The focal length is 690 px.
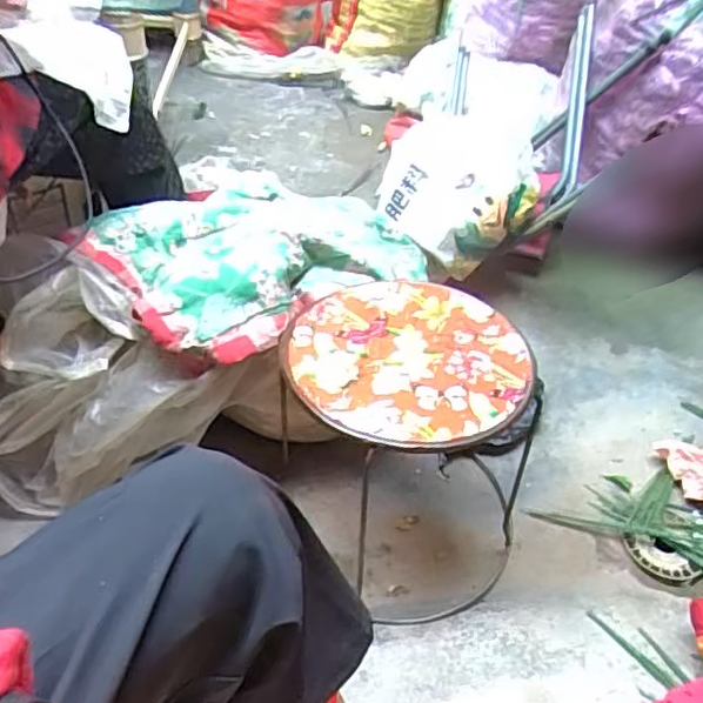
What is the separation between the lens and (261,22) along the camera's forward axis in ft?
6.04

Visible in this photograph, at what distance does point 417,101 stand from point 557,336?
656 mm

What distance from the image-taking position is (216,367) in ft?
2.67

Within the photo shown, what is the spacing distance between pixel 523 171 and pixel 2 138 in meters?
0.80

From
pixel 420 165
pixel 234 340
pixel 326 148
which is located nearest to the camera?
pixel 234 340

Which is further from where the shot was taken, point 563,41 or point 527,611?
point 563,41

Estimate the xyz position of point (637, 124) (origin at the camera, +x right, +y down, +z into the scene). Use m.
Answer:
(0.510, -0.405, 1.222)

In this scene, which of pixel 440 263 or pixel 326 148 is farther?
pixel 326 148

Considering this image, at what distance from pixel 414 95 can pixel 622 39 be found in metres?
0.52

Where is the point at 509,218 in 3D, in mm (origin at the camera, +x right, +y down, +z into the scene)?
(271, -229, 1177)

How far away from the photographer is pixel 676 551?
943 mm

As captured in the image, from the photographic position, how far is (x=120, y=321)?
0.88 m

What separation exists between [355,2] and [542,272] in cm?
93.5

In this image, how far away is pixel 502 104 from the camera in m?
1.40

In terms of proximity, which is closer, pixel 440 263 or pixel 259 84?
pixel 440 263

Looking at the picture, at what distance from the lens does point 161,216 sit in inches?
40.38

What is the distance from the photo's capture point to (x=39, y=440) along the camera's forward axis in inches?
36.45

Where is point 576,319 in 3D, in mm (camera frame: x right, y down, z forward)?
(419, -60, 1277)

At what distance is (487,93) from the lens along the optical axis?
1427 mm

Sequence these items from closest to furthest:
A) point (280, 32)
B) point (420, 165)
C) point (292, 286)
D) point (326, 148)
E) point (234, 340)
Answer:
1. point (234, 340)
2. point (292, 286)
3. point (420, 165)
4. point (326, 148)
5. point (280, 32)

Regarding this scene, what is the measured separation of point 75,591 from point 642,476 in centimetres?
91.1

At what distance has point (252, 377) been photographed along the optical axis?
0.86 meters

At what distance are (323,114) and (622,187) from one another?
781mm
